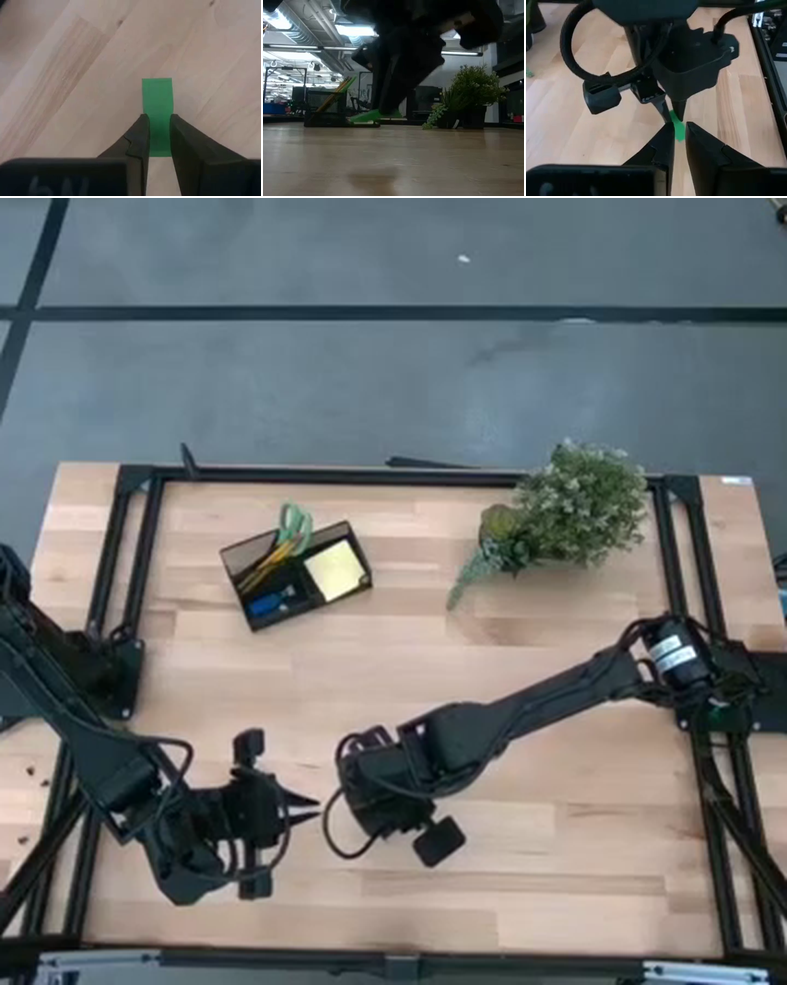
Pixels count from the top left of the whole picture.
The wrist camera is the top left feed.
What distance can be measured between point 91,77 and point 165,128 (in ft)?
0.248

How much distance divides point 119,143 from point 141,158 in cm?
1.2

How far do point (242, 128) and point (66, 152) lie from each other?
14.3cm

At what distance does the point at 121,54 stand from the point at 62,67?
0.163ft

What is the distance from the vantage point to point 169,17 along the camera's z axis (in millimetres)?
141

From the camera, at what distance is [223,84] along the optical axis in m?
0.136

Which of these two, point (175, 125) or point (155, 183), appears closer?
point (175, 125)

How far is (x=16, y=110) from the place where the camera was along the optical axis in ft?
0.500

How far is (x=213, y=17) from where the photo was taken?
0.451 ft

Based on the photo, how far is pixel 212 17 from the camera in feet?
0.451

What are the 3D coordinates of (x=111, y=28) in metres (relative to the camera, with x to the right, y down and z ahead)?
(-0.016, -0.057, 0.145)

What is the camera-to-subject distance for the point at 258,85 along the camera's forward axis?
0.134 metres

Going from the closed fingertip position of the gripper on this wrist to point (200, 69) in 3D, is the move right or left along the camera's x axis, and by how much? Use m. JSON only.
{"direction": "right", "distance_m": 0.039}

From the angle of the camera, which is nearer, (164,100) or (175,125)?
(175,125)

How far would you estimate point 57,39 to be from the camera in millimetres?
150

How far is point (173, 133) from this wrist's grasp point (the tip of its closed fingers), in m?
0.018

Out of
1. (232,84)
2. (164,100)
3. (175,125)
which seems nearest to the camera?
(175,125)

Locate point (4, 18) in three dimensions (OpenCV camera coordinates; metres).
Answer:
(-0.107, -0.067, 0.155)

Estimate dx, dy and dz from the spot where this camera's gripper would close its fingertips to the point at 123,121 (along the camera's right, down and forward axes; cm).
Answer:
(-2.2, 0.1, 3.5)

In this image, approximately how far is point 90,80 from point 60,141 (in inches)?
2.19

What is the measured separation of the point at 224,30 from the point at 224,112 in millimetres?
66

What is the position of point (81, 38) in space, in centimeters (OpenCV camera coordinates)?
(-4.0, -5.0, 14.8)

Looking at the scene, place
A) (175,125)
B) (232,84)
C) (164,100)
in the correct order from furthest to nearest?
(232,84) > (164,100) > (175,125)

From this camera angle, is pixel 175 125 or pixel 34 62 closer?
pixel 175 125

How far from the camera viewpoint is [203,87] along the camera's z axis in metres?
0.138

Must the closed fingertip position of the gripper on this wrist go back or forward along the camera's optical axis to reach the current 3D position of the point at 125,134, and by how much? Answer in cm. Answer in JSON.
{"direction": "back", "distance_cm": 2.9}

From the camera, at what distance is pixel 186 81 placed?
139 millimetres
